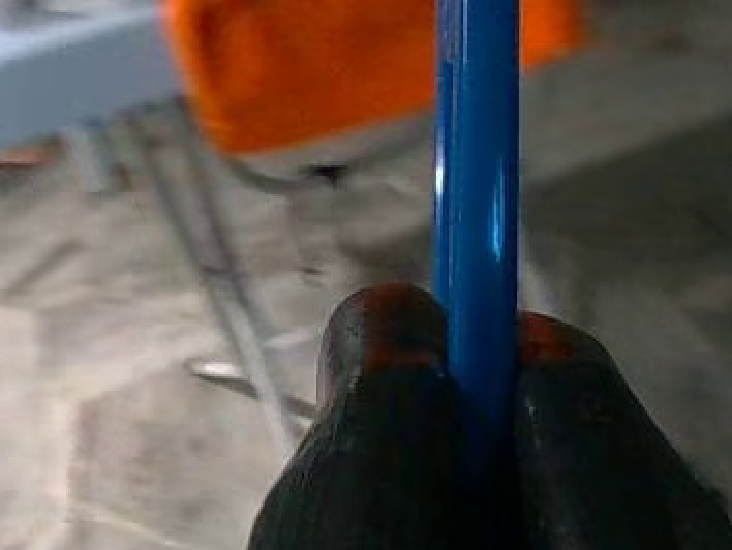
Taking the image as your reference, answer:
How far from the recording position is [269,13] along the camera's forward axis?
370 mm

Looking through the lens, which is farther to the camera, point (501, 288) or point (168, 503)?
point (168, 503)

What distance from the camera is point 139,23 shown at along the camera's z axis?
37.8 cm

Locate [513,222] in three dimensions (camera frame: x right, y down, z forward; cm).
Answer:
(1.4, -0.5, 7.9)

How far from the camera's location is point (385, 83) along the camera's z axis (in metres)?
0.385

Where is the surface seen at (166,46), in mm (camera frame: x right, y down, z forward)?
(-89, -102, 382)

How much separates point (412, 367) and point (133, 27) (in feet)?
1.122

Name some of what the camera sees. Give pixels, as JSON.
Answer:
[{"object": "blue hanger", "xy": [478, 106]}]

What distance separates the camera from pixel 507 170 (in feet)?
0.258

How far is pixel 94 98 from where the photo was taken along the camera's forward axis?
1.262 ft

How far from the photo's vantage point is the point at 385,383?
2.81 inches

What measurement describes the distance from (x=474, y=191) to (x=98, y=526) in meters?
1.162

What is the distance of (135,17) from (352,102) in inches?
4.08

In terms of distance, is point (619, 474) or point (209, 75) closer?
point (619, 474)

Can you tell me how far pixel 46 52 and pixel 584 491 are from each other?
36.7cm

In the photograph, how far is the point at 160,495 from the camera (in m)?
1.145

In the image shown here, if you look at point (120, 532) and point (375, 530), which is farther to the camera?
point (120, 532)

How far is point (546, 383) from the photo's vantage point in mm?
72
